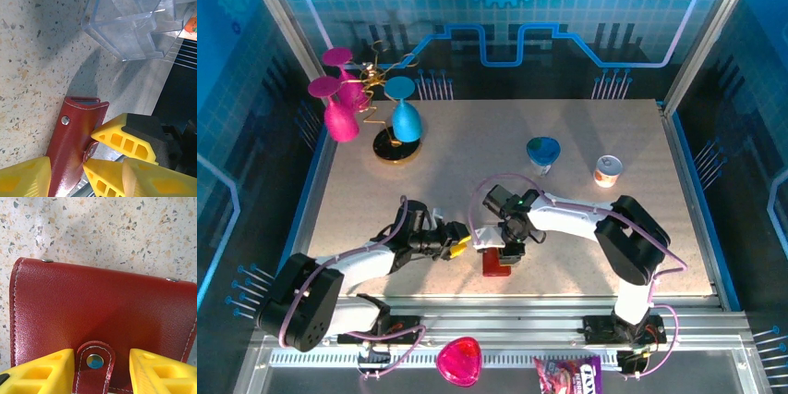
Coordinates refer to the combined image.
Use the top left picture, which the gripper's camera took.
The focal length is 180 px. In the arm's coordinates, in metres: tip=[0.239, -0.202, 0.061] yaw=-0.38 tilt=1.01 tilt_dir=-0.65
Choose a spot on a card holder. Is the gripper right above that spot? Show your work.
Card holder: pixel (72, 142)
Spot straight below the gripper: (18, 124)
Gap right in the image ≈ 0.029 m
Gap up in the image ≈ -0.037 m
Image right, in the arm's axes = (cos(yaw), sin(yaw)) = (cos(-0.38), sin(-0.38)) = (0.929, -0.371)
Image up, in the arm's axes = (-sin(yaw), cos(yaw)) = (0.371, 0.929)
Move = gap right × image right + gap up × image up = 0.029 × (0.929, -0.371) + (-0.037) × (0.371, 0.929) = (0.013, -0.045) m
Target = tip + move = (0.239, -0.202) + (0.013, -0.045) = (0.252, -0.247) m
Length of the move = √(0.013² + (-0.045)²) = 0.047 m
Lined up (within 0.02 m)? 0.047 ≥ 0.02, so no
